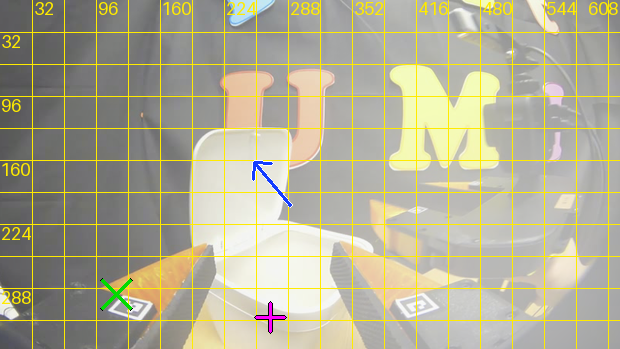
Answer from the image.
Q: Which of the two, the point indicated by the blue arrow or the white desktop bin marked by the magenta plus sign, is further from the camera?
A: The farther one is the point indicated by the blue arrow.
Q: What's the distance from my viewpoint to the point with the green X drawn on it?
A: It's 2.5 inches away.
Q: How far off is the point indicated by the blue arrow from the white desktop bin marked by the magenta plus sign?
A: approx 8.5 inches
